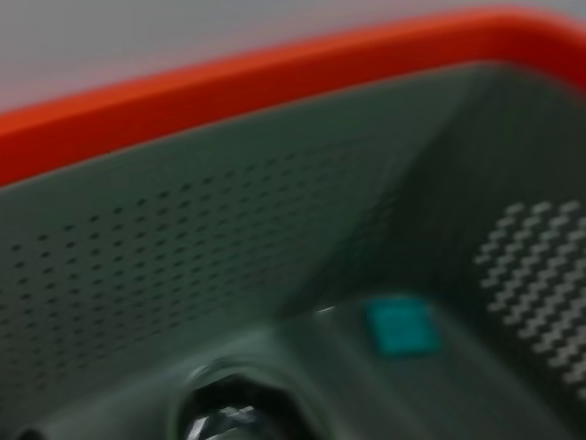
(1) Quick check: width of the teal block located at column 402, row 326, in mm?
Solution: Somewhere near 39 mm.
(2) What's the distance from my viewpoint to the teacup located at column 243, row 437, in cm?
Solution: Close to 33.9 cm.
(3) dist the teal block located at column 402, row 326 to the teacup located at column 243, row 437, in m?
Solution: About 0.119 m.
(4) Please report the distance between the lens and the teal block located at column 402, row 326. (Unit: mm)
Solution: Depth: 398 mm.
